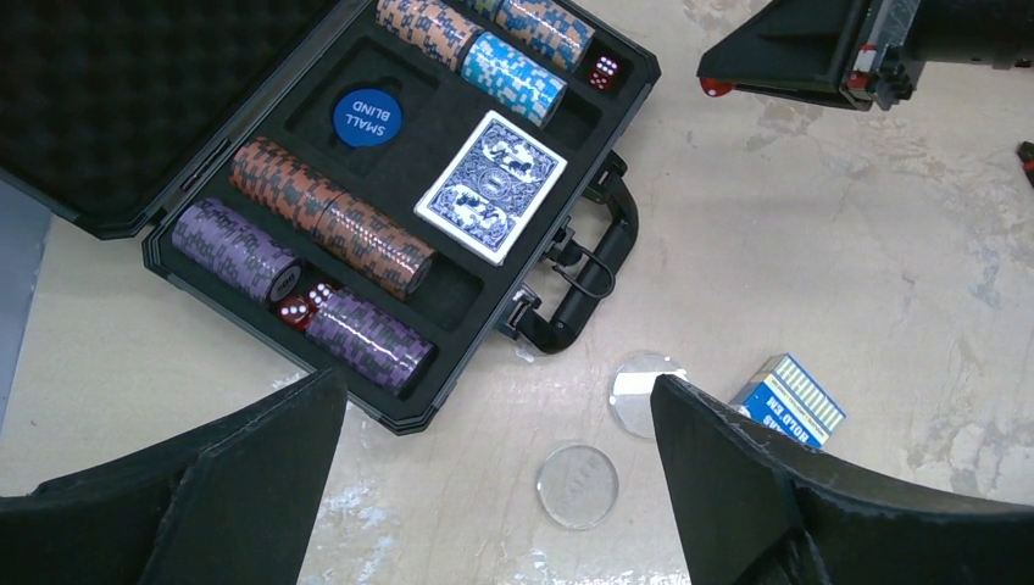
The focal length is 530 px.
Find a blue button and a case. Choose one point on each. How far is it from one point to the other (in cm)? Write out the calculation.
Blue button: at (367, 112), depth ≈ 37.8 cm
Case: at (145, 84), depth ≈ 32.0 cm
Difference across the image ≈ 12.0 cm
Depth difference = 37.8 - 32.0 = 5.8 cm
Straight-line distance = sqrt(difference across the image^2 + depth difference^2) = sqrt(12.0^2 + 5.8^2) = 13.3 cm
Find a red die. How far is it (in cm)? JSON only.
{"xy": [605, 70], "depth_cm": 40.1}
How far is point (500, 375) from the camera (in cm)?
38.8
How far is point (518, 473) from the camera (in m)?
0.376
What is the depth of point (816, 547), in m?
0.068
